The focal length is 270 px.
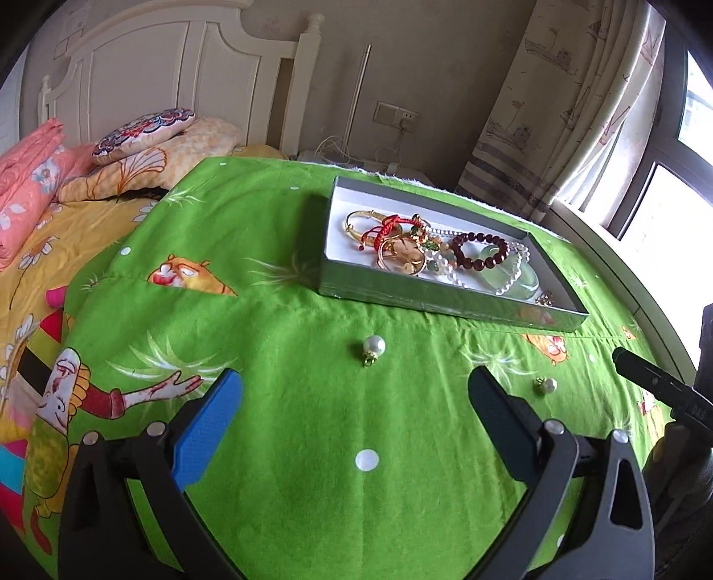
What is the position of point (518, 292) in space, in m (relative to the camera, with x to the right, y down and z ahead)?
(0.166, -0.002, 0.245)

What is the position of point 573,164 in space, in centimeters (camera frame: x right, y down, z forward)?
(55.7, -33.1, 47.6)

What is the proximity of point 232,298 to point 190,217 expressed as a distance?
0.413ft

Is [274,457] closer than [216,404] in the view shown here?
No

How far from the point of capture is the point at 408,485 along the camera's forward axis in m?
0.114

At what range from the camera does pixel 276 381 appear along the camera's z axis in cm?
14.2

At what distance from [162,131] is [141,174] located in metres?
0.164

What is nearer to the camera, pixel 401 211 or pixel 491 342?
pixel 491 342

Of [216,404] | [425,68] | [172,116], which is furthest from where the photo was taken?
[425,68]

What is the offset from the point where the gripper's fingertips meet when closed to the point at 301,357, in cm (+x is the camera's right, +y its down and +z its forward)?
(-3.2, 0.2, 2.7)

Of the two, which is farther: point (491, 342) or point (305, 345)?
point (491, 342)

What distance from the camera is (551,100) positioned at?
0.529 meters

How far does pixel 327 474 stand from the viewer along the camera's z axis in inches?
4.40

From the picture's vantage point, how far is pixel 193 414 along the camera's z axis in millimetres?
73

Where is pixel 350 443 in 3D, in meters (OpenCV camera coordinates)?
(-0.002, 0.076, 0.126)

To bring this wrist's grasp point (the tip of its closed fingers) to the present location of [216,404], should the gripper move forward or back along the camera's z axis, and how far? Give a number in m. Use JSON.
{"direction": "back", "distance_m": 0.045}

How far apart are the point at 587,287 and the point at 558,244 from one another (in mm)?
150

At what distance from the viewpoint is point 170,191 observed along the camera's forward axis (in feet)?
0.827

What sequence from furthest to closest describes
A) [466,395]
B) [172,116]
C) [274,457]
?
[172,116] > [466,395] > [274,457]

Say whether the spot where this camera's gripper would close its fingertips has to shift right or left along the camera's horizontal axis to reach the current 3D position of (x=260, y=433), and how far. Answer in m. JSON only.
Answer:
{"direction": "left", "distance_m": 0.047}

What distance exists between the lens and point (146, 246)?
0.184 meters

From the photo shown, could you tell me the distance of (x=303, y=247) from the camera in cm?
23.2

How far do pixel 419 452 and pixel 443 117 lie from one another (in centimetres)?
116.4

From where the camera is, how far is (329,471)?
11.3 cm

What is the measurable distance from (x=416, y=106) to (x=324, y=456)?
1.144 meters

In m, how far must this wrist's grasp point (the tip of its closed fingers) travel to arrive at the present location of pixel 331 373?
0.030

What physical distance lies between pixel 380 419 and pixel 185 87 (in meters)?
1.200
